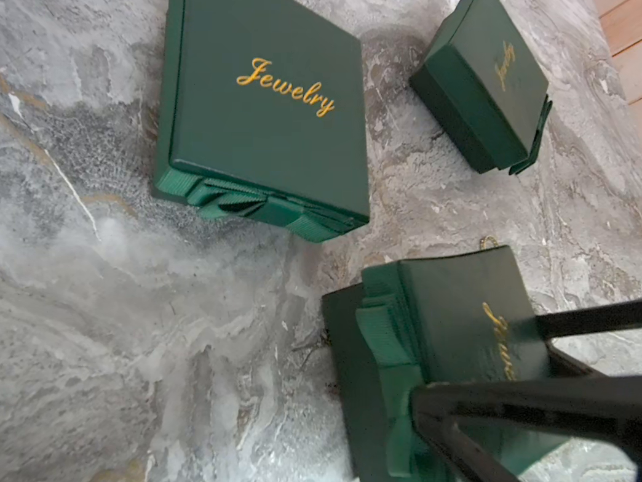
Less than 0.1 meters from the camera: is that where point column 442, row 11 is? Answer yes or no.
No
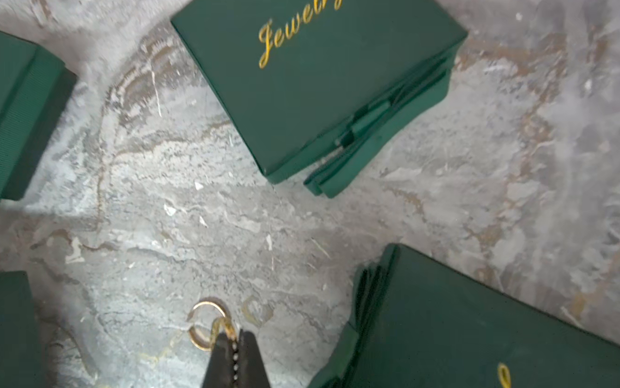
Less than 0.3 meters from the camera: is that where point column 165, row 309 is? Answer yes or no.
Yes
